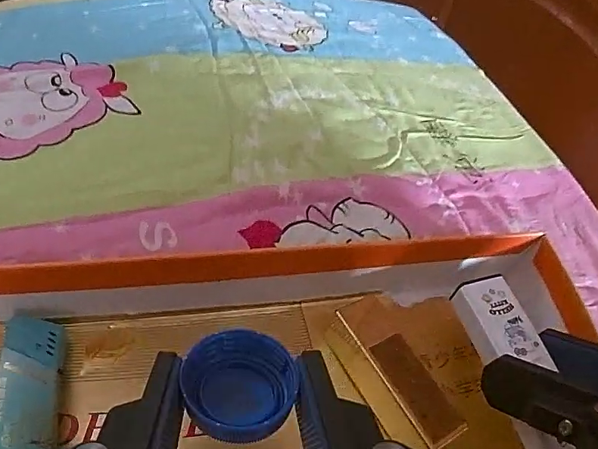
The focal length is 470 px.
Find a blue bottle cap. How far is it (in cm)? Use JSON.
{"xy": [239, 391], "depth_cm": 12.0}
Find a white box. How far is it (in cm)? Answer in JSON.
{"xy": [500, 315], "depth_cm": 15.1}
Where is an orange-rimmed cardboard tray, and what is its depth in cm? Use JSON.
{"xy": [171, 266], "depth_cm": 14.9}
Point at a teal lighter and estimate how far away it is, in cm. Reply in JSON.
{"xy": [23, 391], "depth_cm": 13.0}
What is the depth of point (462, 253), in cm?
17.4
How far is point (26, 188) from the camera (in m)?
0.201
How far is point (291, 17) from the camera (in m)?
0.350
